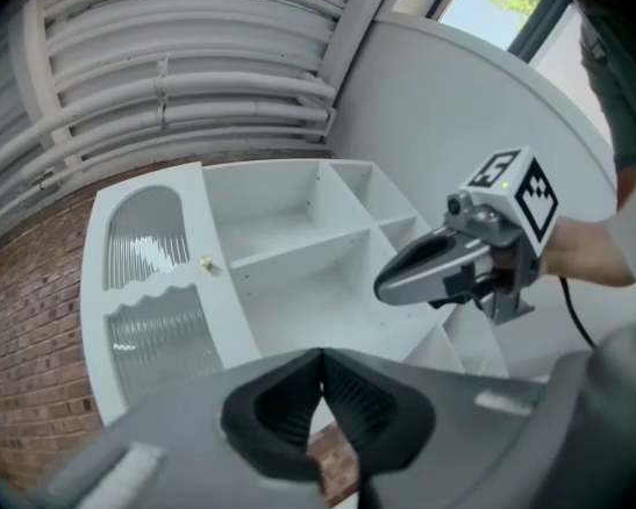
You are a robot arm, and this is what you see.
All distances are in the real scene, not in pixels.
How far is the spot at pixel <334, 249> located from the spot at pixel <230, 226>? Round it.
16 inches

I'd like the distance from the camera to the spot at pixel <344, 313>. Round it.
24 inches

Quick one: the spot at pixel <456, 226> or the spot at pixel <283, 102>, which is farther out from the camera?
The spot at pixel <283, 102>

What's the range from the camera to the spot at pixel <306, 338>? Round it.
20 inches

quick q: the spot at pixel <334, 249> under 30 inches from the cam?
Yes

I want to know how far the spot at pixel <456, 226> is from the spot at pixel <233, 216>. Round it.
27 inches

the depth at the spot at pixel <233, 216>? Round it.
25 inches

Distance of the spot at pixel <230, 226> from camera < 18 inches?
No

